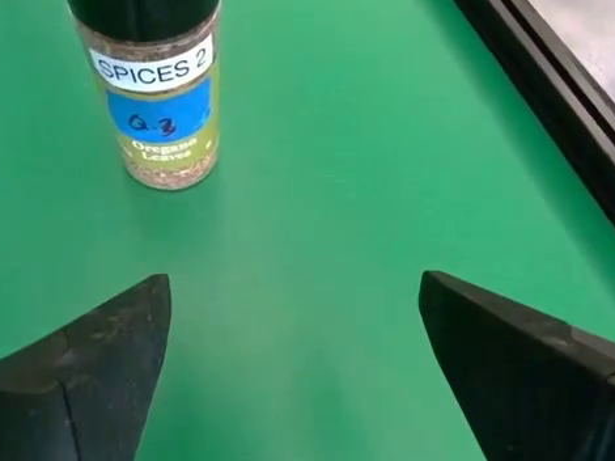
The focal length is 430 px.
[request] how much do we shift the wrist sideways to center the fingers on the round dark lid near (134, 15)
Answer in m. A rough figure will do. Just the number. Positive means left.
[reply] +0.04
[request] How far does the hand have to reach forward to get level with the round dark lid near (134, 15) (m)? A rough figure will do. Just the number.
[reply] 0.03
